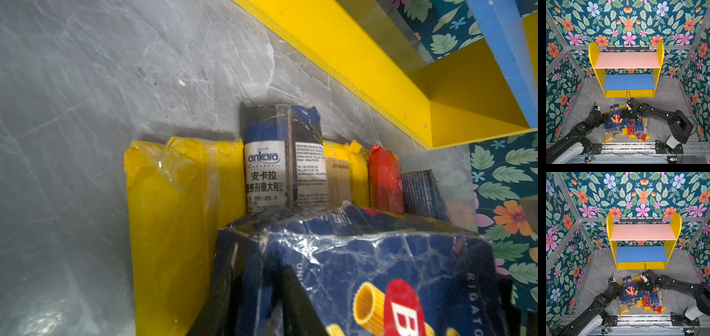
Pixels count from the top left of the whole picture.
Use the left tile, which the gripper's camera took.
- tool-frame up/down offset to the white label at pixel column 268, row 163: 0.020 m up
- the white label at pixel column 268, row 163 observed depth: 0.161 m
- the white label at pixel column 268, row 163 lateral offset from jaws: 0.010 m right
